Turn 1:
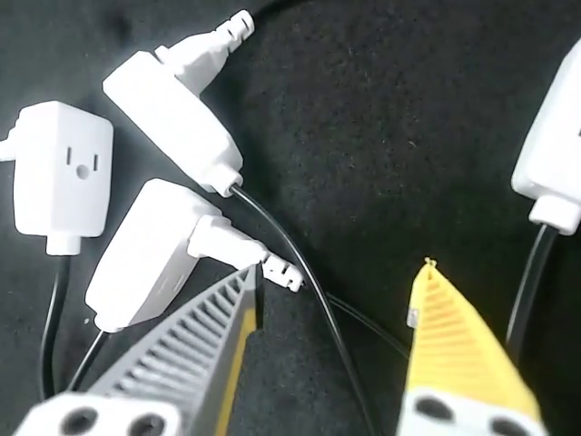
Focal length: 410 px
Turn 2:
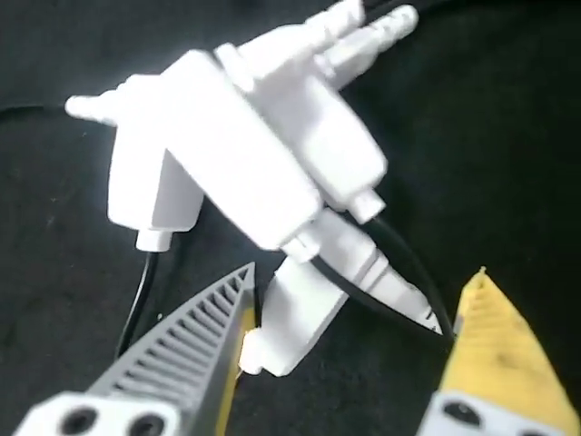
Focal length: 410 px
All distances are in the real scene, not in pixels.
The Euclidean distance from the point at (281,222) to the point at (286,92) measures 4 centimeters.
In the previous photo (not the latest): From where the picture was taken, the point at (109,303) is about 14 centimeters away.
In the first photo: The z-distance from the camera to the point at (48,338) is 16 centimeters.
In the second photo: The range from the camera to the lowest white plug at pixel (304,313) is 12 centimeters.
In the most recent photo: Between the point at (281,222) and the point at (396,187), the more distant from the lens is the point at (396,187).
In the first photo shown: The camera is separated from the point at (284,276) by 13 centimeters.
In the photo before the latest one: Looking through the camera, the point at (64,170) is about 15 centimeters away.
